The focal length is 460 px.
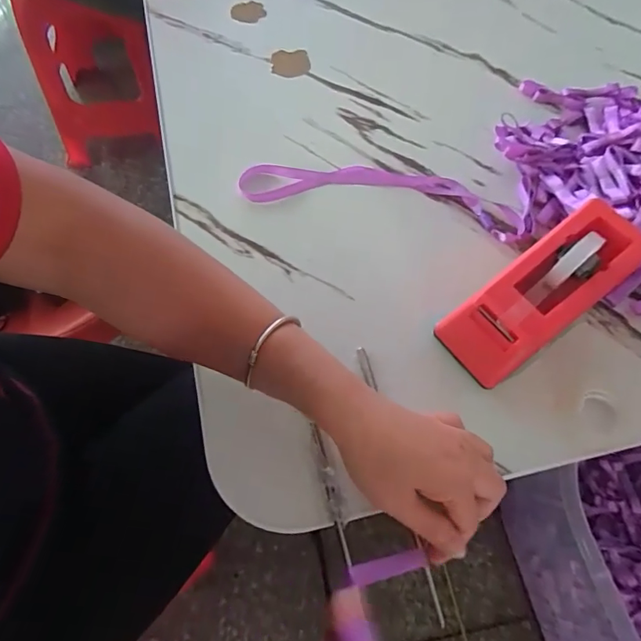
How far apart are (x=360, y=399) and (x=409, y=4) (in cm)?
57.0

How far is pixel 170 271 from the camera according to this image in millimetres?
283

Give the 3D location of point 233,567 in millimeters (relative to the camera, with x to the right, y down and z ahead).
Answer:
(-175, 490, 938)

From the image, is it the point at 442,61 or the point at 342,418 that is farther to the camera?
the point at 442,61

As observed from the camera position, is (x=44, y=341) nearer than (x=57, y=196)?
No

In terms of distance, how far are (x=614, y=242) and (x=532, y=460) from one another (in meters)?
0.169

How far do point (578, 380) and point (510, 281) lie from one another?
9.8 centimetres

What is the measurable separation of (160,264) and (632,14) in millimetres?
669

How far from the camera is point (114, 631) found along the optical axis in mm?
408

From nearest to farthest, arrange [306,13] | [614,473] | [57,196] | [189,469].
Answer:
[57,196], [189,469], [306,13], [614,473]

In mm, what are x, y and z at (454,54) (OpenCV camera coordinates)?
(152, -302, 516)

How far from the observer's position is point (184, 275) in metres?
0.284

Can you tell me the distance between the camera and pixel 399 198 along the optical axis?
1.419ft

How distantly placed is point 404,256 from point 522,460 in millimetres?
196

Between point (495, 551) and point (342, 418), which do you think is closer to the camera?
point (342, 418)

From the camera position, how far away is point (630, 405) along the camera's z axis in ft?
1.167

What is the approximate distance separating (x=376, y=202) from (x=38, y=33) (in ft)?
3.560

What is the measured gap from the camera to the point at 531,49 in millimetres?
574

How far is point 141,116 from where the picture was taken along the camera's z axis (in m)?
1.152

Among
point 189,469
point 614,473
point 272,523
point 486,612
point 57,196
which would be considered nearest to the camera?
point 57,196

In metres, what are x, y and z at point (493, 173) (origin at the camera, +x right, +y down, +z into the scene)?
(0.166, -0.143, 0.447)

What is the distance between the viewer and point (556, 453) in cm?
34.4

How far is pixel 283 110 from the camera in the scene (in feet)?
1.545
